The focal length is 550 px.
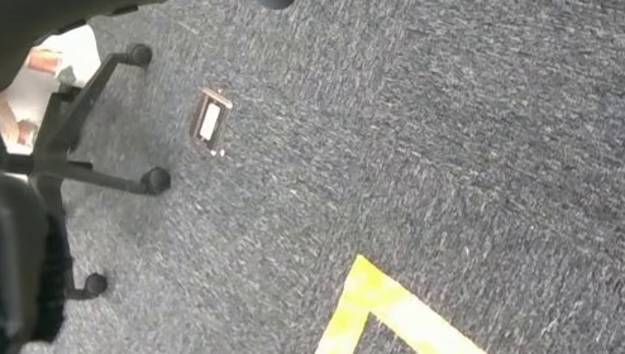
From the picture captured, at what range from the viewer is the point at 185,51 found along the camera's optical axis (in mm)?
1030

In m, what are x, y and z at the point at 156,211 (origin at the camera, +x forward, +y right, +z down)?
(1.056, -0.288, 0.062)

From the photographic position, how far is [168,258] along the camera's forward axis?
39.94 inches

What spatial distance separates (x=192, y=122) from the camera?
3.272 feet

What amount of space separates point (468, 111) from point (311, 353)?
0.39m

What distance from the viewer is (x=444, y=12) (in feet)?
2.12

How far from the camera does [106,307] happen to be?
1155mm

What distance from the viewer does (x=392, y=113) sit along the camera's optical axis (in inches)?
27.25

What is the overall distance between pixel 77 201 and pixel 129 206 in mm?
227

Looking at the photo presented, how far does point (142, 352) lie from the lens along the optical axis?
105.7cm

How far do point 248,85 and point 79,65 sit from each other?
626mm

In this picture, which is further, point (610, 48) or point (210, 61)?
point (210, 61)

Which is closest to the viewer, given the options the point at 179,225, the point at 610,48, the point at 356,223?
the point at 610,48

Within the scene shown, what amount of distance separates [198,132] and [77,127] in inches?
11.69

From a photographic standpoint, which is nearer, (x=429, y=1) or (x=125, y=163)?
(x=429, y=1)

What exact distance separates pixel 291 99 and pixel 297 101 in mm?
16

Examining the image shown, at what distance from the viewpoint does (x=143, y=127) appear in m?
1.11

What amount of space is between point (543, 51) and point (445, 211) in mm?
209

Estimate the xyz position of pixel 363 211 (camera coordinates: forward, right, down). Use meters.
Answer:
(0.716, 0.068, 0.044)

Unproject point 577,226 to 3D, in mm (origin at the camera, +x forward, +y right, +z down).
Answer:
(526, 262, 50)

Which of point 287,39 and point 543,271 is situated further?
point 287,39

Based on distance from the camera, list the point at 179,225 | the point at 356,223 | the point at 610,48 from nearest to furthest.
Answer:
the point at 610,48, the point at 356,223, the point at 179,225

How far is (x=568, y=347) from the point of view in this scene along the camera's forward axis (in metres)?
0.53
